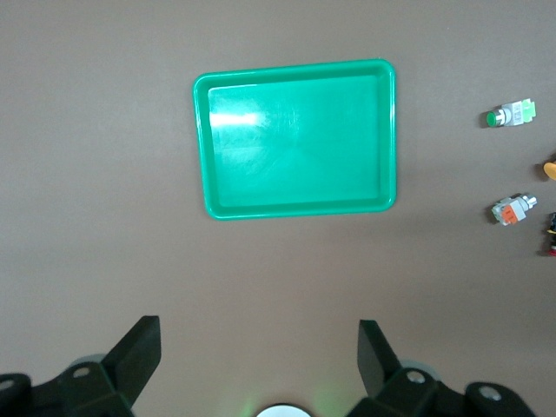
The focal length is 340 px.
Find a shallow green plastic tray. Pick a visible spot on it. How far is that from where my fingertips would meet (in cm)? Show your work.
Where the fingertips would meet: at (259, 339), depth ≈ 16.4 cm
Shallow green plastic tray: at (298, 139), depth ≈ 59.3 cm
Forward = object depth - fingertip depth = 59.3 - 16.4 = 42.9 cm
Right of the fingertips ≈ 4.1 cm
Down from the fingertips ≈ -19.0 cm
Total distance = √(forward² + right² + down²) = √(42.9² + 4.1² + (-19.0)²) = 47.1 cm
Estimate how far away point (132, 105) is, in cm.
59.4
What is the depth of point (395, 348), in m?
0.675
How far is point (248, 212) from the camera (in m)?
0.611
